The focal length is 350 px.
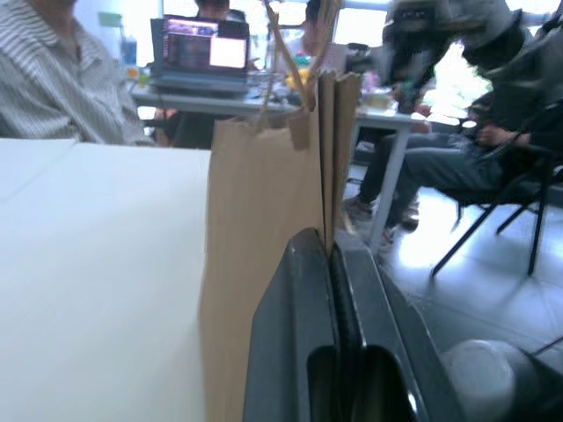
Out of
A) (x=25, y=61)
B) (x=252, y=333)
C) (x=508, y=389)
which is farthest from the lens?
(x=25, y=61)

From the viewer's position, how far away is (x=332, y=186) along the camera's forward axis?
0.262 ft

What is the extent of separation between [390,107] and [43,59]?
917 millimetres

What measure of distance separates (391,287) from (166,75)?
3.545 feet

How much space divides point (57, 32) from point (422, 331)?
105.7 centimetres

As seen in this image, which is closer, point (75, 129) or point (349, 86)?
point (349, 86)

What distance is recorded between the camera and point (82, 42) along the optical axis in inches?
34.43

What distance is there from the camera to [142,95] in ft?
3.073

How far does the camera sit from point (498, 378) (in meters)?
0.347

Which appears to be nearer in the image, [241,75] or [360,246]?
[360,246]

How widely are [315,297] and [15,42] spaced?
100.6cm

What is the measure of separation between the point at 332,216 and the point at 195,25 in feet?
3.598

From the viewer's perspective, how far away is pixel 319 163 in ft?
0.264

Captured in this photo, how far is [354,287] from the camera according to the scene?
0.066m

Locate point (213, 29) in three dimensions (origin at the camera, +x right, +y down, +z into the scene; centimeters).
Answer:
(-19.0, -54.5, 100.4)

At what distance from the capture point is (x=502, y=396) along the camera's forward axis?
34.0 centimetres

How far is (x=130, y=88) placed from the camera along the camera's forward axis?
0.965 metres

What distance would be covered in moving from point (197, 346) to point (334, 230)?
20.3 cm

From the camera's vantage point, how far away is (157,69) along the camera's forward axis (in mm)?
1002

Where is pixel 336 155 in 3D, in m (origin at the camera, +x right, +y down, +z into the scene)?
(0.013, -0.014, 0.079)

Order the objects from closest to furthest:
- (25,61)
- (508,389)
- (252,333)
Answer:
(252,333)
(508,389)
(25,61)

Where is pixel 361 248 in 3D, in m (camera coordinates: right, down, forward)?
(0.018, 0.007, 0.076)

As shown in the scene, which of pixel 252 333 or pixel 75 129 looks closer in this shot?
pixel 252 333
